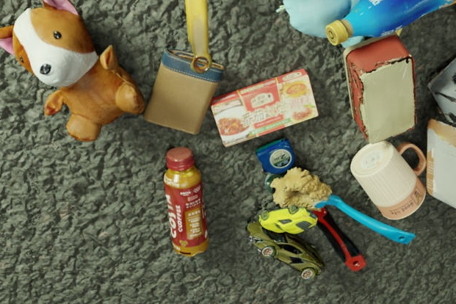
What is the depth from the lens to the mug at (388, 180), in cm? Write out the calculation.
Opposite edges: (388, 141), (388, 218)
Real span parallel to the image plane ≈ 12.6 cm
Span in the image = 218 - 141 = 77 px
Focal length ≈ 670 px
Depth = focal length · real span / span in the image = 670 · 12.6 / 77 = 109.6 cm
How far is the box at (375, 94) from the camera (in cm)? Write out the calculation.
Opposite edges: (371, 38), (386, 139)
Real span parallel to the image plane ≈ 15.0 cm
Span in the image = √((386 - 371)² + (139 - 38)²) = 102 px
Depth = focal length · real span / span in the image = 670 · 15.0 / 102 = 98.5 cm
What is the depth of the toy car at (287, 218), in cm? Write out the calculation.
Opposite edges: (258, 220), (317, 220)
Real span parallel to the image plane ≈ 9.3 cm
Span in the image = 317 - 258 = 59 px
Depth = focal length · real span / span in the image = 670 · 9.3 / 59 = 105.6 cm
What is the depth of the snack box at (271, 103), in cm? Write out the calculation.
Opposite edges: (216, 123), (313, 91)
Real span parallel to the image plane ≈ 15.3 cm
Span in the image = √((313 - 216)² + (123 - 91)²) = 102 px
Depth = focal length · real span / span in the image = 670 · 15.3 / 102 = 100.5 cm
